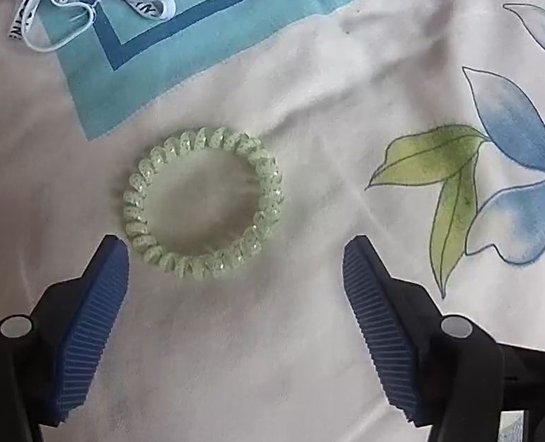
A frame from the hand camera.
In this image, the depth of the point at (363, 38) is roughly 8 inches.
In this image, the depth of the point at (290, 275) is roughly 6 inches.
In this image, the depth of the point at (148, 262) is roughly 6 inches.
In this image, the depth of the point at (317, 184) is roughly 7 inches.
In this image, the depth of the point at (151, 120) is roughly 7 inches.
In this image, the depth of the point at (181, 106) is roughly 7 inches.
The point at (369, 233) is at a depth of 6 inches.
The Euclidean distance from the point at (363, 38) to the point at (317, 184) measures 3 inches.
